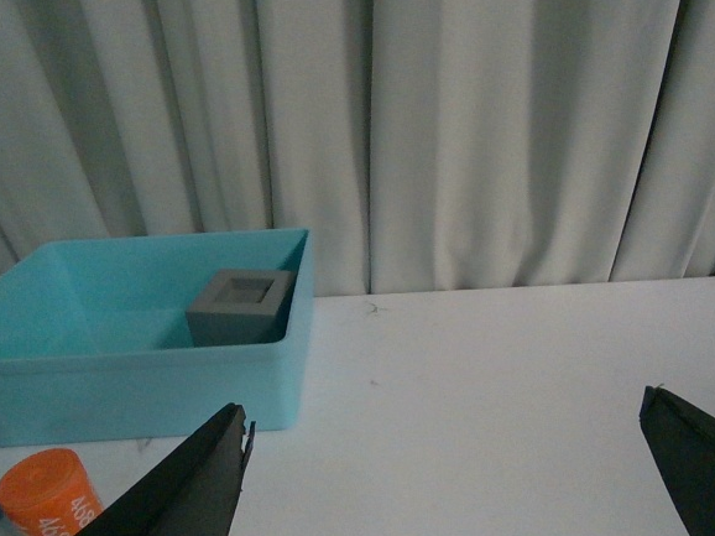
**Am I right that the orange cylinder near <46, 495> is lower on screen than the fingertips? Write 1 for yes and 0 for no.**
1

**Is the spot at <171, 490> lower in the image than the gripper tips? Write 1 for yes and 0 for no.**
1

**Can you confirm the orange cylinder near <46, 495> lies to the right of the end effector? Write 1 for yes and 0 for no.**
0

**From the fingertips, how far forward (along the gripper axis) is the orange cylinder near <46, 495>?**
12.3 centimeters

